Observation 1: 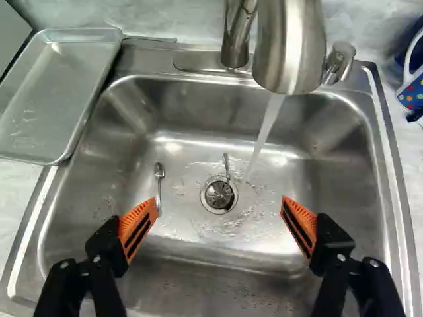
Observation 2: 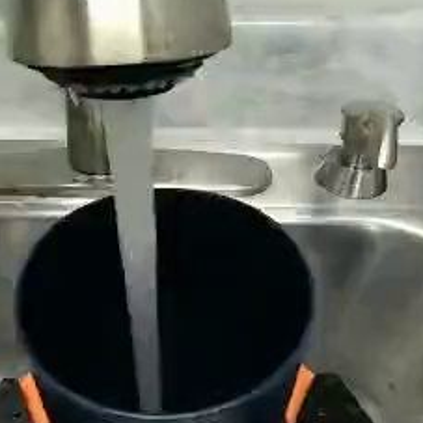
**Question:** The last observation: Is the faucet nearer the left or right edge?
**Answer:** Left

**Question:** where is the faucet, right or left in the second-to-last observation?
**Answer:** Right

